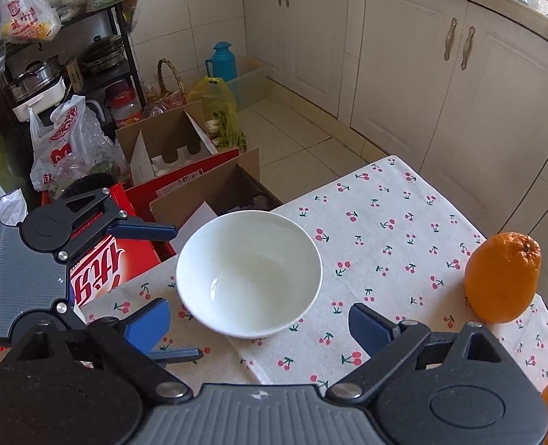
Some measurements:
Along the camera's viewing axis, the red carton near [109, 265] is 43.4 centimetres out.
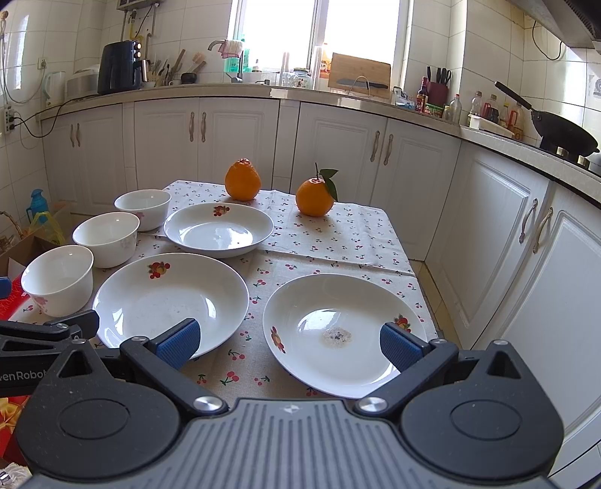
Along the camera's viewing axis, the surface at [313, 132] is 113.4 centimetres out.
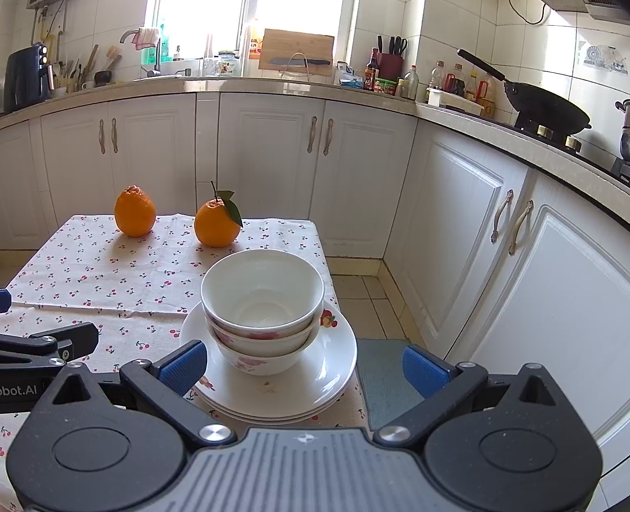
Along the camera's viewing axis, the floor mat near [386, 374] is 98.2 centimetres out.
